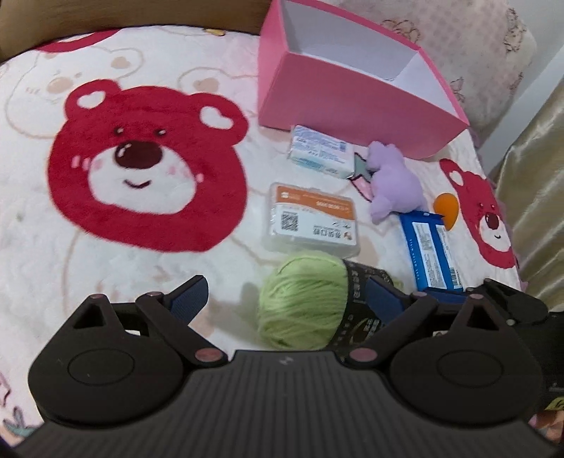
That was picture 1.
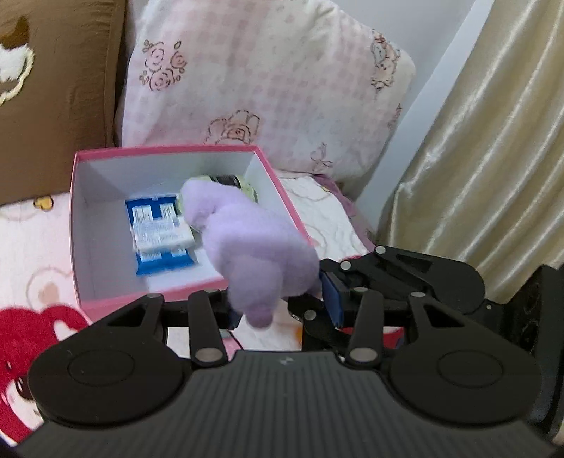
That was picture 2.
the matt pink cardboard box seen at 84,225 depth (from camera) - 27.7 centimetres
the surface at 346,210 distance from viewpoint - 56.0 centimetres
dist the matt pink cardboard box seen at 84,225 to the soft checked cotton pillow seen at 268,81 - 34.1 centimetres
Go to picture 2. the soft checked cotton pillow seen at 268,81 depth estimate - 36.5 centimetres
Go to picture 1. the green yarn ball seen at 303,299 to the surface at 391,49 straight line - 46.5 centimetres
